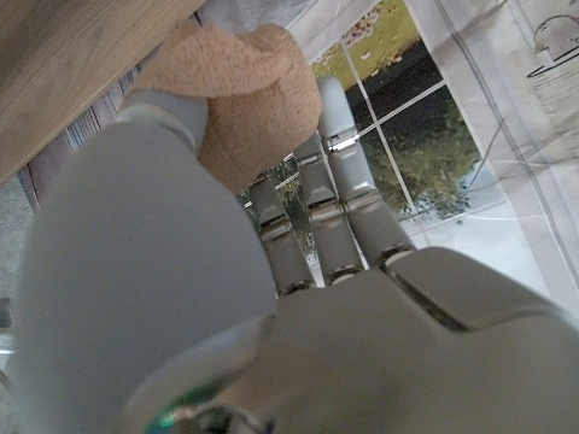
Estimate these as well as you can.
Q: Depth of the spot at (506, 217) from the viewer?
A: 290 mm.
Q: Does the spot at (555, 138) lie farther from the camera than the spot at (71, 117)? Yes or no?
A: No.
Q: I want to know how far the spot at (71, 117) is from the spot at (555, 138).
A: 768 mm.
